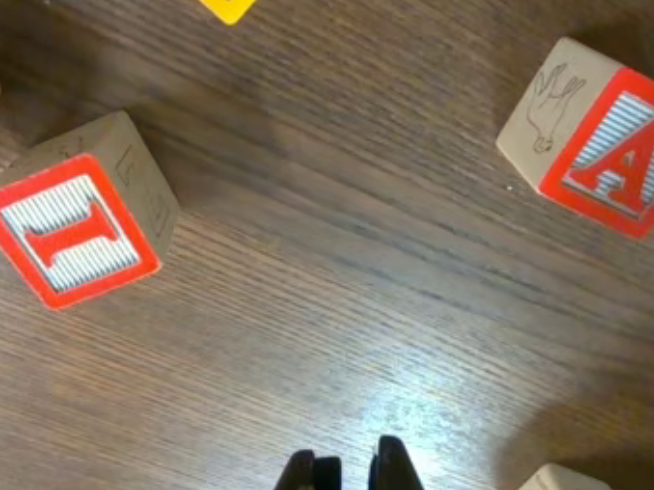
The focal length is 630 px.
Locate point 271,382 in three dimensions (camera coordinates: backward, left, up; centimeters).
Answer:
(-19.4, 1.7, -4.3)

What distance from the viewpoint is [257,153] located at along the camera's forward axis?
0.519ft

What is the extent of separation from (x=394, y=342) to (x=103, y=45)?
0.11 metres

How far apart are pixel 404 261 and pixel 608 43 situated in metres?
0.07

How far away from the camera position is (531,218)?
17.1 centimetres

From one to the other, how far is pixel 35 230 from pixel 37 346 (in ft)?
0.21

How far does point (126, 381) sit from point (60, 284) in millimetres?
62

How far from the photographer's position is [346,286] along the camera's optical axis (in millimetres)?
179

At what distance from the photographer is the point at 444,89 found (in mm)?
153

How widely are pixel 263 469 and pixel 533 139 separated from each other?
0.14m

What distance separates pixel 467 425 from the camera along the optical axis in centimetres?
20.7

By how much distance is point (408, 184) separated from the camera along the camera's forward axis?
16.4 cm

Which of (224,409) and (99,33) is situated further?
(224,409)

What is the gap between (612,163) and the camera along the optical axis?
131 mm

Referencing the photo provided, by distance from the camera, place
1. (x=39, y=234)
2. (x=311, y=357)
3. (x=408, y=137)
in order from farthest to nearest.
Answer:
(x=311, y=357) > (x=408, y=137) > (x=39, y=234)

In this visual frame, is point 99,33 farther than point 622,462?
No

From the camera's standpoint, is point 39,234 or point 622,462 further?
point 622,462

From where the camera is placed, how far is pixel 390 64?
149mm

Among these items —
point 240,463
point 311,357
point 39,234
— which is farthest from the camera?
point 240,463

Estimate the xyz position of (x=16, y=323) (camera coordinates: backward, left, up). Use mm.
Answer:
(-179, 89, -22)

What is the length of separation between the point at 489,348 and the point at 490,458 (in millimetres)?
49

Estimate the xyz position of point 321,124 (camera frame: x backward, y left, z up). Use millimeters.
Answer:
(-155, 1, 30)

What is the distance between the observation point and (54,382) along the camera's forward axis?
0.624 feet
